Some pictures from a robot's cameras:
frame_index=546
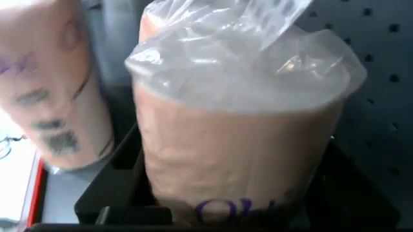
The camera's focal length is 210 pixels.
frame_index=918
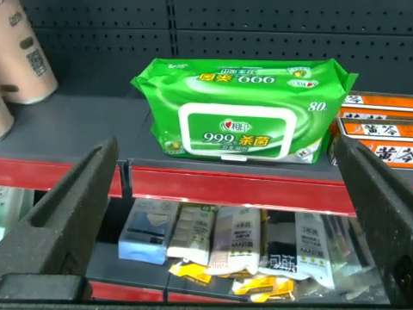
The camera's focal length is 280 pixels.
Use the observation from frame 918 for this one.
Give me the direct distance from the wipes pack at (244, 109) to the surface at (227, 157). About 7.1 cm apart.
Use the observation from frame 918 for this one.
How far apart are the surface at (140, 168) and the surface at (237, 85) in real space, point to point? approx 16.1 cm
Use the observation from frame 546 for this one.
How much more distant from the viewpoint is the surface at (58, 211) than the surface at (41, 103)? Depth difference is 4.3 cm.
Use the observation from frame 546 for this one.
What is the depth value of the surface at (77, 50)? Roughly 16.9 cm.
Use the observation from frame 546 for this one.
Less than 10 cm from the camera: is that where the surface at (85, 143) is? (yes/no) No
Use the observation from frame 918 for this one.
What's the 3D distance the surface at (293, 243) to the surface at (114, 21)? It's about 63.8 cm.
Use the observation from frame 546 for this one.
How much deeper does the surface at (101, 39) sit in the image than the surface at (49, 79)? 25.7 cm behind.
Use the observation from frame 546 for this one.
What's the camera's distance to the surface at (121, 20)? The surface at (121, 20) sits about 47.1 cm away.
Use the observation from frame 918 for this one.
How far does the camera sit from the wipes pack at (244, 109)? Around 28.8 cm.
